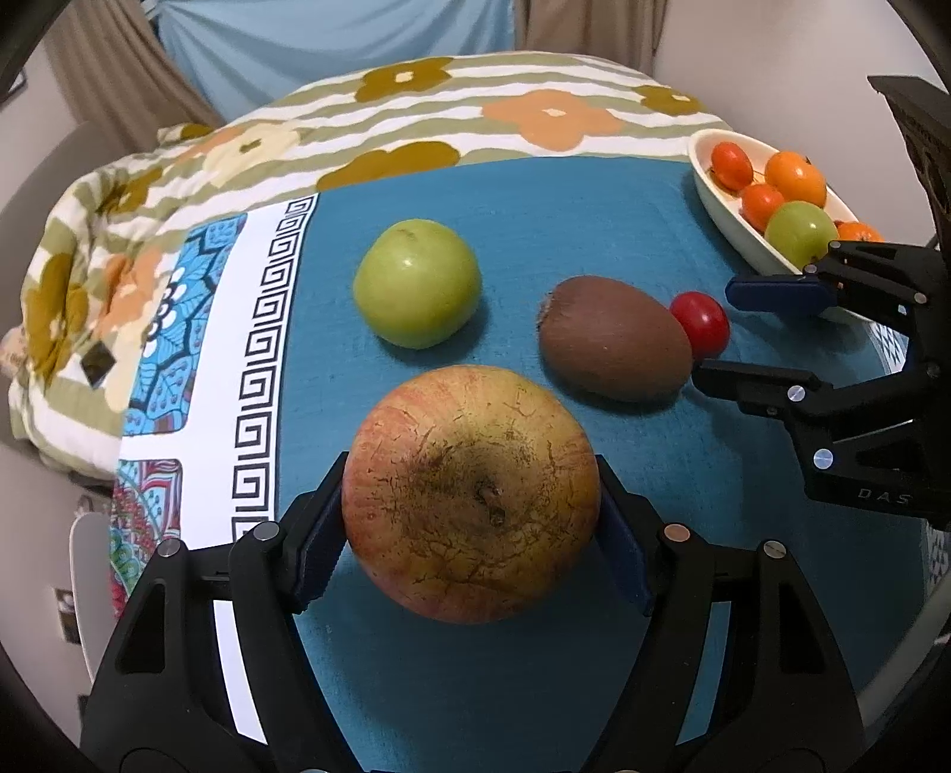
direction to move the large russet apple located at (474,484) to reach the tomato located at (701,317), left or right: right
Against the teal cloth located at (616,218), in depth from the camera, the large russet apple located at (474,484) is closer.
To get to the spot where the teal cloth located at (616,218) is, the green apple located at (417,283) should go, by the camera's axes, 10.7 cm to the right, 6.0 cm up and 7.0 cm forward.
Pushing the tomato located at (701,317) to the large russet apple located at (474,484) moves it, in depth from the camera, closer
